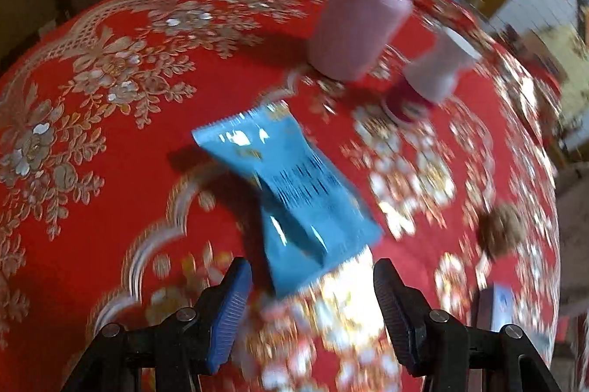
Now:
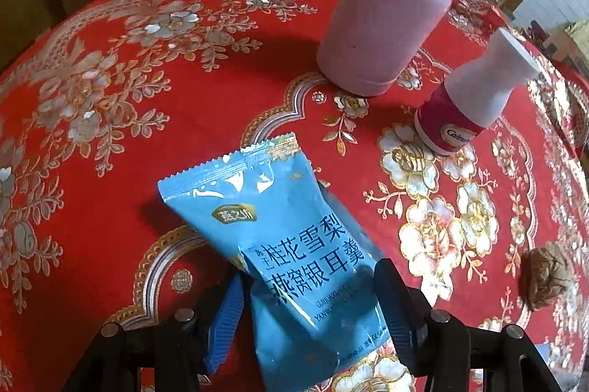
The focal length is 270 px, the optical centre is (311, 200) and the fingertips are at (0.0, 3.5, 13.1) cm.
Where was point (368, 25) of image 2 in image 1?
[346, 28]
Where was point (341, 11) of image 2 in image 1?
[326, 17]
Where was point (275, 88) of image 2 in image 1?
[274, 72]
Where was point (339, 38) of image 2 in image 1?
[325, 38]
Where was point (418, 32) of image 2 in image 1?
[384, 35]
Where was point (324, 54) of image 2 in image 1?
[312, 49]
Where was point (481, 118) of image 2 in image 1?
[431, 95]
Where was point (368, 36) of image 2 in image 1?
[347, 37]
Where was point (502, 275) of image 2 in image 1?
[460, 225]
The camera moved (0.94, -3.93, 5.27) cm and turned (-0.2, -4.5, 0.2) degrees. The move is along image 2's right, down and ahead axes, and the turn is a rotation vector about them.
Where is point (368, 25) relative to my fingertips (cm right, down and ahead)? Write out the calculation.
Match in image 1: (346, 28)
Lens distortion: too large to triangulate
Estimated depth ≈ 14.2 cm
Right of the camera ≈ 3.6 cm
Down from the camera ≈ -11.2 cm
Offset = (right, down, depth) - fingertips = (3.6, -11.2, 14.2) - (0.0, 3.5, 13.1) = (3.6, -14.7, 1.1) cm
Between the fingers? no
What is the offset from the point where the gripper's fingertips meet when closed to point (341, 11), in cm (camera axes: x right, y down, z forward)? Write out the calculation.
Match in image 1: (326, 17)
Lens distortion: too large to triangulate
Estimated depth ≈ 14.7 cm
Right of the camera ≈ 2.0 cm
Down from the camera ≈ -12.7 cm
Offset = (right, down, depth) - fingertips = (2.0, -12.7, 14.7) - (0.0, 3.5, 13.1) = (2.0, -16.2, 1.6) cm
Between the fingers? no
